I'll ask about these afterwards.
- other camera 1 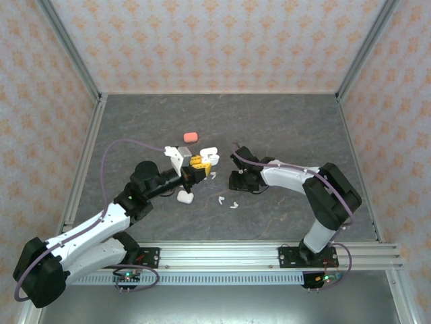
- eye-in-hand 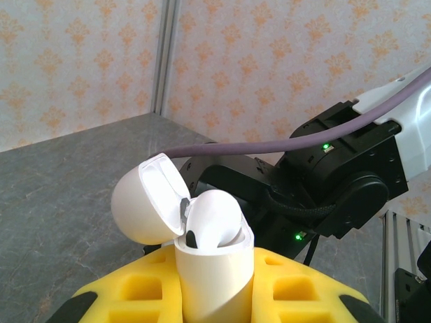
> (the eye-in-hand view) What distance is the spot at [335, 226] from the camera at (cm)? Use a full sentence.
From where the picture was taken, the spot at [335, 226] is about 19.9 cm away.
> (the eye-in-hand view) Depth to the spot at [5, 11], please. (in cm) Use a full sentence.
The camera sees the spot at [5, 11] at a depth of 47.3 cm.
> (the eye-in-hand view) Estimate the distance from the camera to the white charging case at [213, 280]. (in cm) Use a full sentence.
From where the picture was taken, the white charging case at [213, 280] is about 6.7 cm away.
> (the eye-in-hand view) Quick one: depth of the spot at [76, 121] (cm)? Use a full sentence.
Along the camera's viewing axis, the spot at [76, 121] is 68.5 cm out.
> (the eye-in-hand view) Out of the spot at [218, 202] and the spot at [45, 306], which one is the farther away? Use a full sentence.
Between the spot at [45, 306] and the spot at [218, 202], the one that lies farther from the camera is the spot at [45, 306].
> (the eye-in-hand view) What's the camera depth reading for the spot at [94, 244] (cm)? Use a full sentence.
The spot at [94, 244] appears at a camera distance of 39.5 cm.
